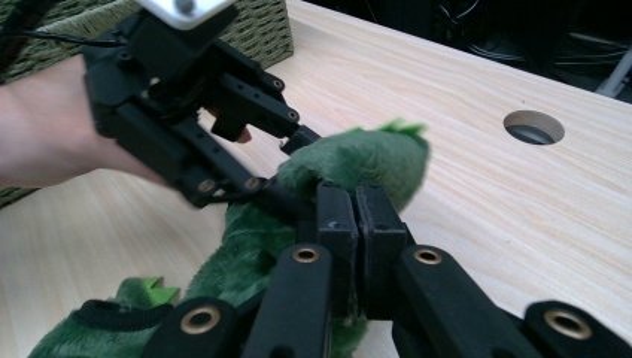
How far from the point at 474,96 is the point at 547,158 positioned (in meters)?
0.10

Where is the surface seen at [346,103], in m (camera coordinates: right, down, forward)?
(0.033, -0.081, 0.350)

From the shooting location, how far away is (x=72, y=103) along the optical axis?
0.485 feet

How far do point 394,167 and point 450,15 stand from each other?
1581mm

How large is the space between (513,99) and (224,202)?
1.023 ft

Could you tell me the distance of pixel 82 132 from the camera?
153 mm

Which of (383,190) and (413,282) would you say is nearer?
(413,282)

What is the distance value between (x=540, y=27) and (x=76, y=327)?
63.28 inches

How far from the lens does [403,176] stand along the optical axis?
0.488ft

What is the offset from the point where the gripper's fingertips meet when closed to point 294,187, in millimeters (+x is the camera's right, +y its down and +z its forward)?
(-17, -3, 18)

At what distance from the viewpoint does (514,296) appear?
0.20 meters

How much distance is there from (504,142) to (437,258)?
0.27 m

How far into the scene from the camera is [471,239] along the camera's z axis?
22.9 centimetres

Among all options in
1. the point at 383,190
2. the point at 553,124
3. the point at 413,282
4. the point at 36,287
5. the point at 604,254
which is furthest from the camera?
the point at 553,124

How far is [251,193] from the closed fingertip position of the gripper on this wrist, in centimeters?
5.0

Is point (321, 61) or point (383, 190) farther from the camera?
point (321, 61)

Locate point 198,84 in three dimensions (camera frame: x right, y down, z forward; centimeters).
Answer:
(-6.0, -4.8, 16.6)

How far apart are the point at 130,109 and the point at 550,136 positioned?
1.144ft

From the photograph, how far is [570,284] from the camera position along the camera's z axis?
202 mm

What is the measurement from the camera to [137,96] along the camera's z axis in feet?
0.45

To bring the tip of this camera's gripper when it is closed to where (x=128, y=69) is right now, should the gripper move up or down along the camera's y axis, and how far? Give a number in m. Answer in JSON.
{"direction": "up", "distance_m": 0.051}

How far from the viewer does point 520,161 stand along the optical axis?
10.66 inches

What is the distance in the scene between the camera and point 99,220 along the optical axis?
0.28 metres

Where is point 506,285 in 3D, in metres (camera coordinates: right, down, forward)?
(0.122, 0.068, 0.205)

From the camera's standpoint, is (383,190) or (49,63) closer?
(383,190)

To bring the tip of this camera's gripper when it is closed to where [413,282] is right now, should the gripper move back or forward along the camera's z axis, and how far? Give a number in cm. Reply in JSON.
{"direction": "back", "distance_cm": 5.1}

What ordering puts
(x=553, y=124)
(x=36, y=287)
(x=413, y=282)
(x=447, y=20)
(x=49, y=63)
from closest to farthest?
1. (x=413, y=282)
2. (x=36, y=287)
3. (x=49, y=63)
4. (x=553, y=124)
5. (x=447, y=20)
